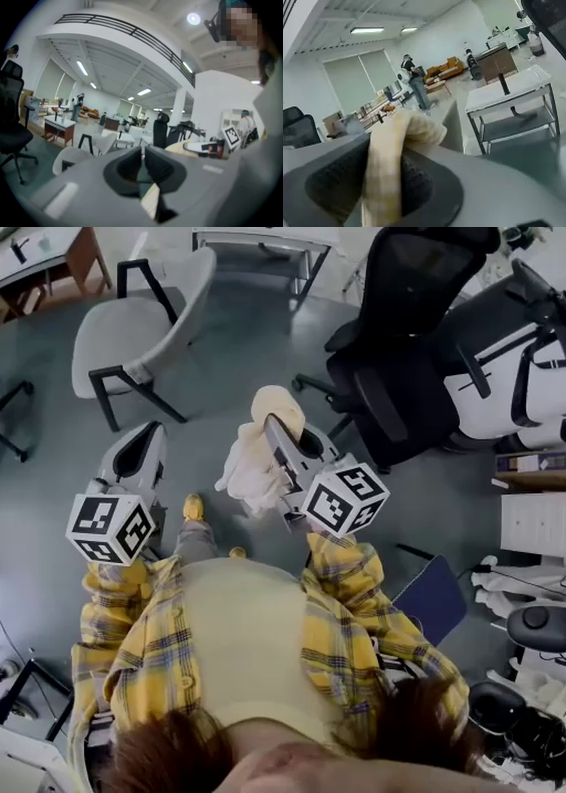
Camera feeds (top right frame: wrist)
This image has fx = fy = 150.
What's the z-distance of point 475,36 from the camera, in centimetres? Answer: ~505.2 cm
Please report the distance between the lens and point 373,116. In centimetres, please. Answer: ~482.8 cm
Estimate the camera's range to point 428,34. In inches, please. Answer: ~217.3 in
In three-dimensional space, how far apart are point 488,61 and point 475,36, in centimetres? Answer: ~228.3 cm
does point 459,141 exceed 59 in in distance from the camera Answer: no
